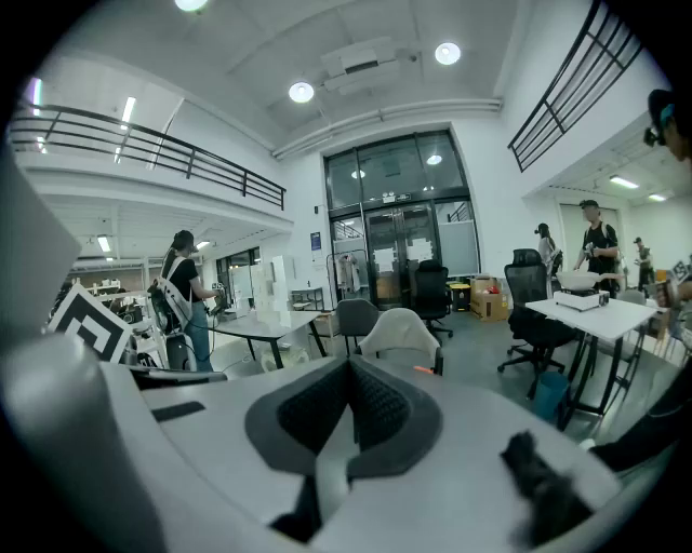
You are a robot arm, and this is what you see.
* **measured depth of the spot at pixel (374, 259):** 3.9 metres
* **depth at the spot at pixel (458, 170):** 3.1 metres
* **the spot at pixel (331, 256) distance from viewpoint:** 4.0 metres
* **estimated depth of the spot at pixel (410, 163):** 3.4 metres
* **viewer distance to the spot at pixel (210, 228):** 3.1 metres
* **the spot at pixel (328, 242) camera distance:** 4.0 metres
